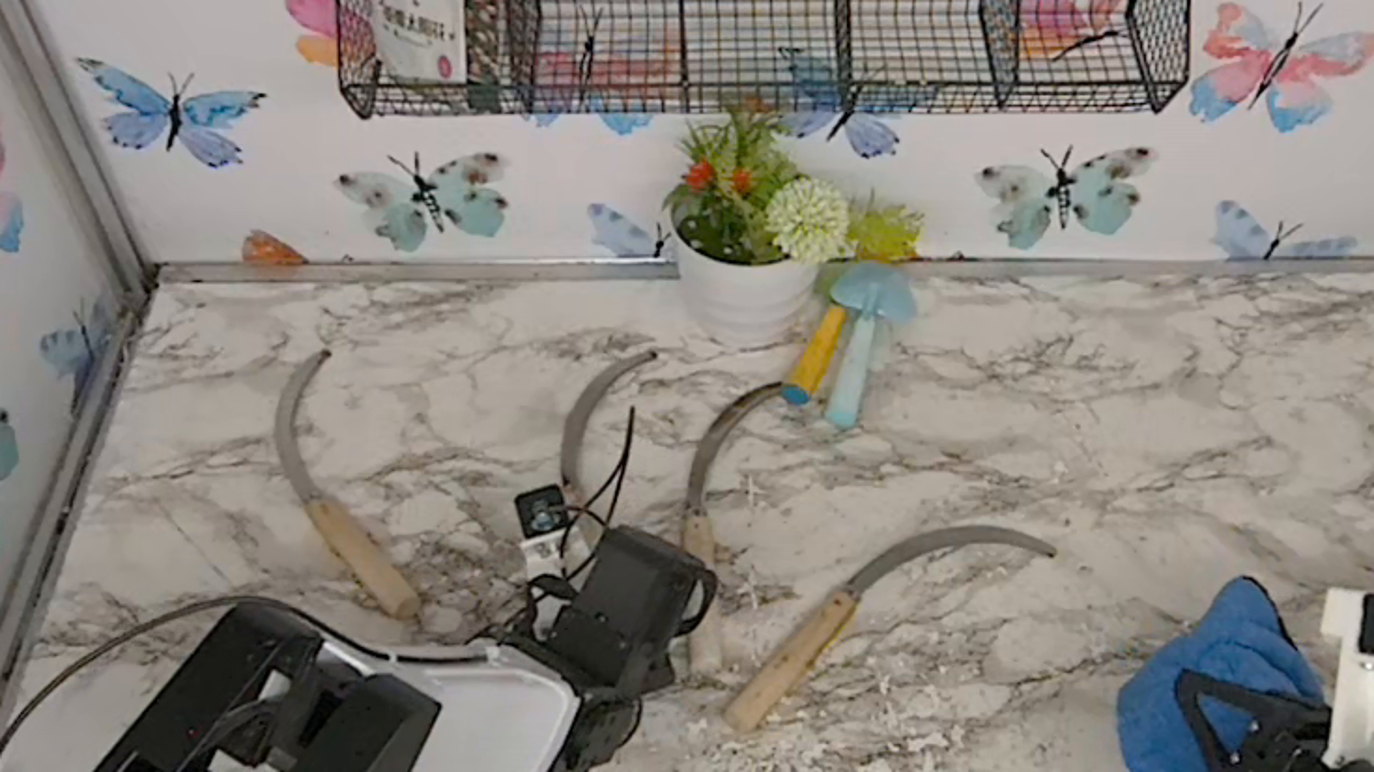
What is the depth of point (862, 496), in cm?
108.7
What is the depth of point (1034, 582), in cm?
103.5
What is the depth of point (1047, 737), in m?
0.96
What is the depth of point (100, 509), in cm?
107.6
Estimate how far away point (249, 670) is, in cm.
53.4
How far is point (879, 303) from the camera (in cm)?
118.4
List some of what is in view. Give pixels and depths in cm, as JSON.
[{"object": "white pot with plant", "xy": [754, 236], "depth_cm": 107.5}, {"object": "teal garden trowel", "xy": [873, 288], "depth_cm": 119.1}, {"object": "yellow handled garden tool", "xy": [817, 350], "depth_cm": 115.2}]
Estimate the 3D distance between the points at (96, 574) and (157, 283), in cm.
31.7
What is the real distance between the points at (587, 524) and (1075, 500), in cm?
40.8
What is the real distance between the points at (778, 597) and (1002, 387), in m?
0.27
